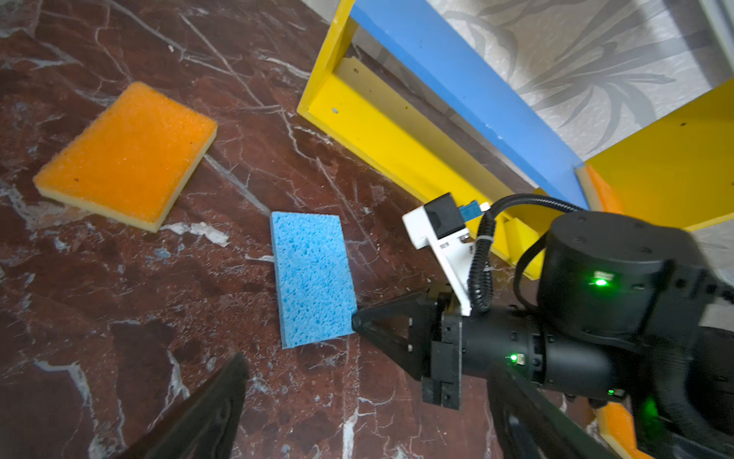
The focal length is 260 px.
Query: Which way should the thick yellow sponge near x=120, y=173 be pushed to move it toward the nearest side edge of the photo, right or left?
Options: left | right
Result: left
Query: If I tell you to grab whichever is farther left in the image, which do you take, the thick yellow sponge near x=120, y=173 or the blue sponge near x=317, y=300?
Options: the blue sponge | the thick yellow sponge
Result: the thick yellow sponge
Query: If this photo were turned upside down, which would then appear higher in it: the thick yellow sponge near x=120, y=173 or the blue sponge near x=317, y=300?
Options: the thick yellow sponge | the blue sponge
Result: the blue sponge
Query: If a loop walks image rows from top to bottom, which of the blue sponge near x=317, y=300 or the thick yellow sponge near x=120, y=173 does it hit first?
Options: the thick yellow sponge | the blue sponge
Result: the thick yellow sponge
